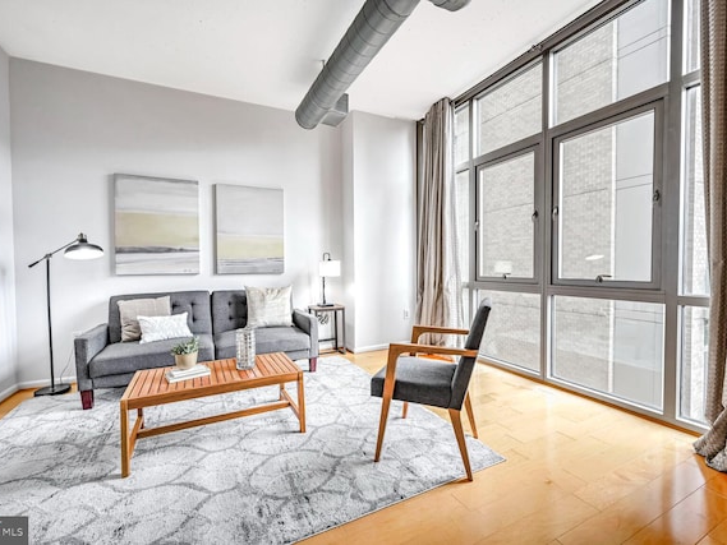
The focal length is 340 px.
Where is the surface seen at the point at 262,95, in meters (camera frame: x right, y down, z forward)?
(-1.13, -1.98, 3.69)

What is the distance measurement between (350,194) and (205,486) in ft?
10.8

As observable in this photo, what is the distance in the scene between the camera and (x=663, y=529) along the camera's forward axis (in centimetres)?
145

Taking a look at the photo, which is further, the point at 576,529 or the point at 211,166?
the point at 211,166

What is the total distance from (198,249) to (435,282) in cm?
269

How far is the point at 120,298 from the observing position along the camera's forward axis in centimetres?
307

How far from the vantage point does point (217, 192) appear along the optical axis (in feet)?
12.0

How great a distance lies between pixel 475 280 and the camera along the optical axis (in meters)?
3.87

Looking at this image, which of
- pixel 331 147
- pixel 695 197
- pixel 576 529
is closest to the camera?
pixel 576 529

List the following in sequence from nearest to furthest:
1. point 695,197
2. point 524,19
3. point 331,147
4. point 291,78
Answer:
point 695,197 < point 524,19 < point 291,78 < point 331,147

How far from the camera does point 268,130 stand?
156 inches

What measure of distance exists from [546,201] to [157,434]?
343 centimetres

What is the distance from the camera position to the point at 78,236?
2.82 metres

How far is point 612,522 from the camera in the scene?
1478 millimetres

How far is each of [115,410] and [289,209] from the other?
2593mm

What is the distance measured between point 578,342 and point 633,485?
1.39 metres

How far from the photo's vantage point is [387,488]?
165 centimetres

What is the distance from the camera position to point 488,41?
292 cm

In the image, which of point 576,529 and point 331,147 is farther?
point 331,147

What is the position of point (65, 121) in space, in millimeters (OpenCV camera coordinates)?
(-2844, -1439, 3076)

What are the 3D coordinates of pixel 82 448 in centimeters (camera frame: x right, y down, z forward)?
(-170, 106, 195)

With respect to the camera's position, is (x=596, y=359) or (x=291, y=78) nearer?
(x=596, y=359)

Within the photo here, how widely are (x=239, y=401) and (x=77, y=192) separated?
8.44 ft
